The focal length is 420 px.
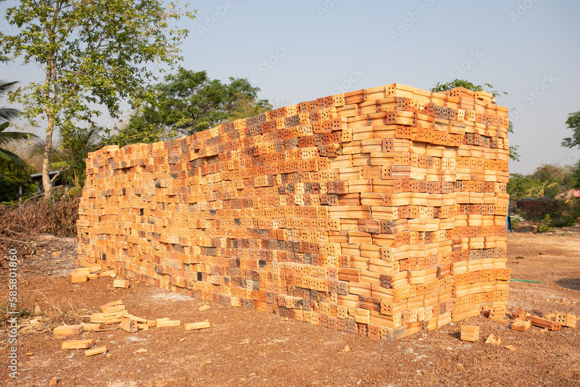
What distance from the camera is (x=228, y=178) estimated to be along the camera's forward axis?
720 cm

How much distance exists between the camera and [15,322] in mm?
6078

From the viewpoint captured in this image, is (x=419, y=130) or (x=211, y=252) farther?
(x=211, y=252)

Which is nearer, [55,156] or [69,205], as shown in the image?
[69,205]

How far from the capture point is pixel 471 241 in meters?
5.91

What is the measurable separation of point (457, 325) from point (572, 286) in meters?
4.27

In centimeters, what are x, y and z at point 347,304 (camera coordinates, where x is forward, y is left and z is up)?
(541, -75, -145)

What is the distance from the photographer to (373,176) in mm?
5219

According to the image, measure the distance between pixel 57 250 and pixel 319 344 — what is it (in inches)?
394

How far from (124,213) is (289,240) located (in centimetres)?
541

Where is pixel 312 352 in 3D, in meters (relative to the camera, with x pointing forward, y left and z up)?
(4.91, -0.26, -1.88)

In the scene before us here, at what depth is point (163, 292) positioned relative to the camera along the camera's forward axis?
8.42 m

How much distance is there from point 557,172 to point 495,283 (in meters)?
41.3

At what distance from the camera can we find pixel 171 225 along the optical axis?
8.45 meters

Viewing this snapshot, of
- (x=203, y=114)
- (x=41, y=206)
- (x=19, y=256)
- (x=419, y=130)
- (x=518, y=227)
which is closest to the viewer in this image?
(x=419, y=130)

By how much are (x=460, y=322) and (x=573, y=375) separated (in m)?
1.68

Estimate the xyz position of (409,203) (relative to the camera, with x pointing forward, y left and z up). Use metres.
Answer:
(5.20, -1.50, -0.12)

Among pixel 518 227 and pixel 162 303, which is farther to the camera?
pixel 518 227

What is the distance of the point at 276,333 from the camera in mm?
5594

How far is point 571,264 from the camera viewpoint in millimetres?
10633

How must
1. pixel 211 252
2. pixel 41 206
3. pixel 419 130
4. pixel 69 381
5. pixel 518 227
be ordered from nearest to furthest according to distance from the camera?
pixel 69 381, pixel 419 130, pixel 211 252, pixel 41 206, pixel 518 227

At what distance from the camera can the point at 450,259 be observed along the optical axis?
568cm

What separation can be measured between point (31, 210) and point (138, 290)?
284 inches
